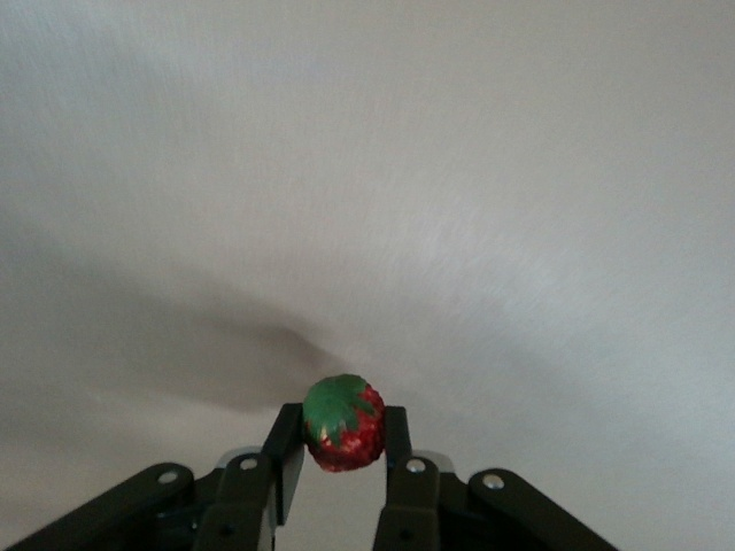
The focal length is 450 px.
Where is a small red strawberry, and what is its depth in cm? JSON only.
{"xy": [343, 425], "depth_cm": 13.6}
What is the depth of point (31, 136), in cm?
14.3
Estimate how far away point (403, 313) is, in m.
0.183
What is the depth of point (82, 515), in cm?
9.5
